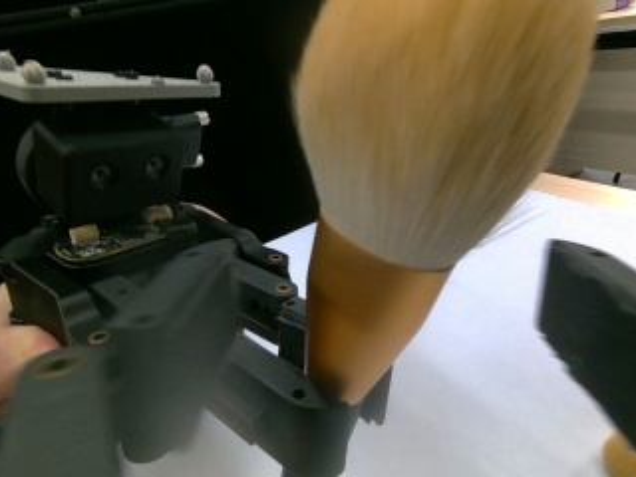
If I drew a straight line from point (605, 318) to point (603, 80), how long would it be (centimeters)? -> 159.1 cm
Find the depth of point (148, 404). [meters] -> 0.089 m
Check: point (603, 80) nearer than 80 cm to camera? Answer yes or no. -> no
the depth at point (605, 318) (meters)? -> 0.090 m
